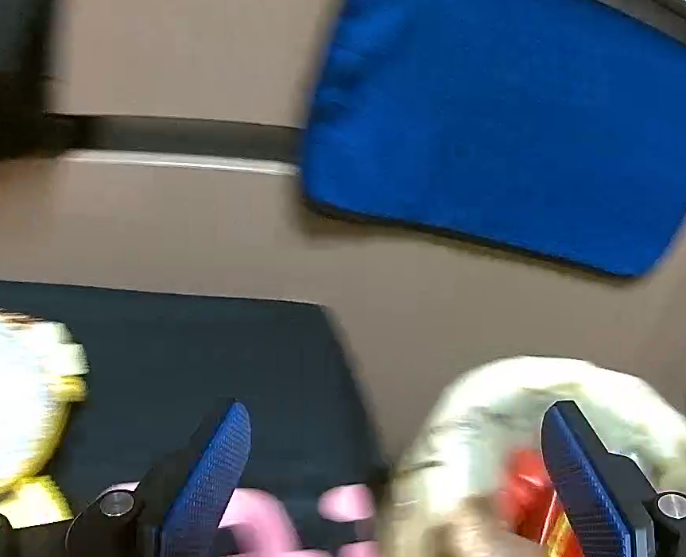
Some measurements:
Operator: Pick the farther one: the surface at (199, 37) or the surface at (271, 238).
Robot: The surface at (271, 238) is farther.
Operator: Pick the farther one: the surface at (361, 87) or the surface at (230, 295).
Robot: The surface at (230, 295) is farther.
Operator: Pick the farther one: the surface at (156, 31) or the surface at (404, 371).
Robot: The surface at (404, 371) is farther.
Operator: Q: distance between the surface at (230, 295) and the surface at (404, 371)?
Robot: Estimated: 17 centimeters.
